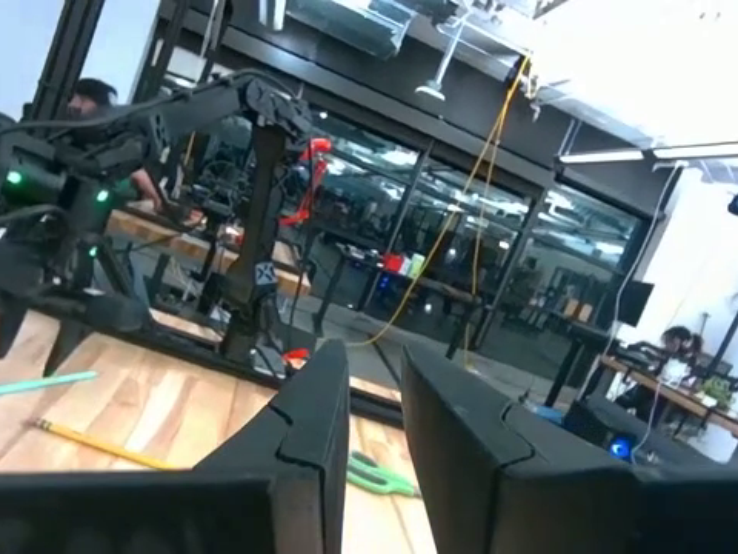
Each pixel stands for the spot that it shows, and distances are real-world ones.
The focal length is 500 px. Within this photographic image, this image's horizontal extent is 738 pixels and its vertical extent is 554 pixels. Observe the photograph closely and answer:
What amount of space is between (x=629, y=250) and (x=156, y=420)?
5.114 meters

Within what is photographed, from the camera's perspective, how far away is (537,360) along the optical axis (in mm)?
4779

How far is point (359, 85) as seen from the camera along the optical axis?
4.311 meters

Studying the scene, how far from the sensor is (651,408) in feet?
11.228

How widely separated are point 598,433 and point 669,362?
0.756 metres

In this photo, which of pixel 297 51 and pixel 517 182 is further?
pixel 517 182

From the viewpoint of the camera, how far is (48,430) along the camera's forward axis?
461mm

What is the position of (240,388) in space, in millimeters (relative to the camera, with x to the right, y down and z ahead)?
(-190, 164, 731)

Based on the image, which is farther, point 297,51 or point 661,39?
point 297,51

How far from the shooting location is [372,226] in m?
4.459

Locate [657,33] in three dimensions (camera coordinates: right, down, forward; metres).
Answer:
(1.853, -1.570, 3.307)

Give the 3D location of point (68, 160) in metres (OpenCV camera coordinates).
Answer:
(-0.283, -0.109, 0.451)

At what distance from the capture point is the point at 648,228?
4.884 metres

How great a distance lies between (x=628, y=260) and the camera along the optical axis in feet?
16.014

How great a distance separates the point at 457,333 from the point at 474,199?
1218mm

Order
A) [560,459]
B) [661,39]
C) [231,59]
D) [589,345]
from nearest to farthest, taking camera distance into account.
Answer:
[560,459] → [661,39] → [589,345] → [231,59]

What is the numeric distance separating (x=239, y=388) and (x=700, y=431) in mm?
3548

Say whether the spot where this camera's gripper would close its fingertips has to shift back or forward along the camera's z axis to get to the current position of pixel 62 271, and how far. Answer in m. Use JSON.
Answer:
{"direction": "forward", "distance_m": 0.337}

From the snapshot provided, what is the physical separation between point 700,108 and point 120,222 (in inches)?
159.81

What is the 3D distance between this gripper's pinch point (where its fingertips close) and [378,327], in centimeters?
435.9

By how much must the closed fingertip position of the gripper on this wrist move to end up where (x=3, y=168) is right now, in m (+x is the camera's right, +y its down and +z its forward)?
(-0.319, -0.112, 0.300)

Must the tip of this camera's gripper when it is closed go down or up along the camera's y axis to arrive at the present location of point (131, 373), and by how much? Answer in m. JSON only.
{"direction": "down", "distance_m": 0.108}

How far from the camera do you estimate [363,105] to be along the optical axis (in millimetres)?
4331

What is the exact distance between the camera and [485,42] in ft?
13.689

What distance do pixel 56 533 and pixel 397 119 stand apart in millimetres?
4590

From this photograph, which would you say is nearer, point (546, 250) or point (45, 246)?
point (45, 246)

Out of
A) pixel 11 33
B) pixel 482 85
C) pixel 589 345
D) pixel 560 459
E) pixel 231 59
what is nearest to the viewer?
pixel 560 459
